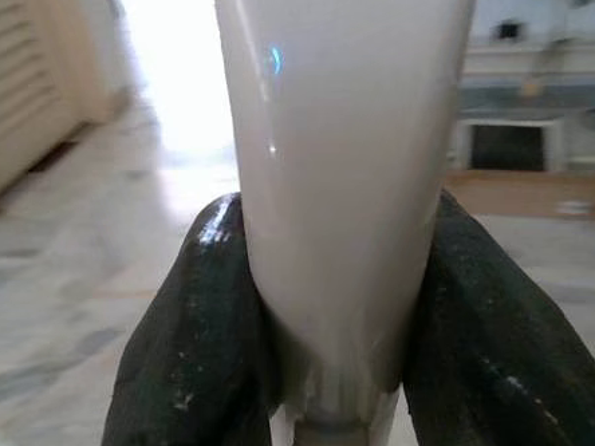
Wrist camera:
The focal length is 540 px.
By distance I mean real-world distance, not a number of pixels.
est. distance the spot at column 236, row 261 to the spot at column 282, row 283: 0.3 inches
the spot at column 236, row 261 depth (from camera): 2.7 inches
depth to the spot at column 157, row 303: 2.7 inches
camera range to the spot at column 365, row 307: 2.4 inches
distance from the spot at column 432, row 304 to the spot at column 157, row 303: 1.3 inches
